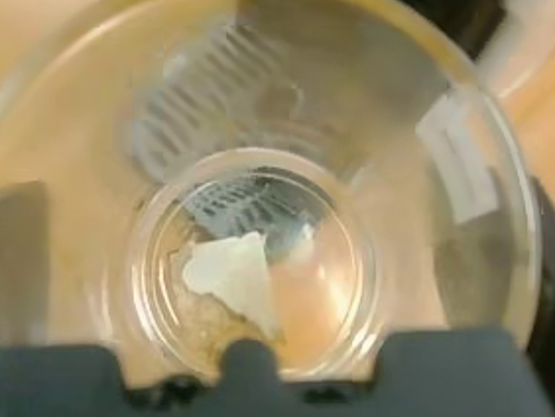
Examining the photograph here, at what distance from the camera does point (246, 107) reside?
0.11 m

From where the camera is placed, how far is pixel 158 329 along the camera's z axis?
10.7 centimetres

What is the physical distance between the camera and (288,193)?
0.362ft

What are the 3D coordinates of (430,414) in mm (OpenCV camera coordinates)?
(13, 17, 50)

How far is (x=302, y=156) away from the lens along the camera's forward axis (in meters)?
0.11

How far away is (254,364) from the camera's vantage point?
0.05 metres

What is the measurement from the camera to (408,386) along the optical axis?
0.169ft

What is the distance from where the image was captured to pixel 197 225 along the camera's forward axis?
0.11 metres

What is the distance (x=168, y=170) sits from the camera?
0.11 m

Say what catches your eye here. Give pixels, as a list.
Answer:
- clear glass cup [246,154]

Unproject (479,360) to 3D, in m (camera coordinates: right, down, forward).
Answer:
(0.018, 0.014, 0.054)
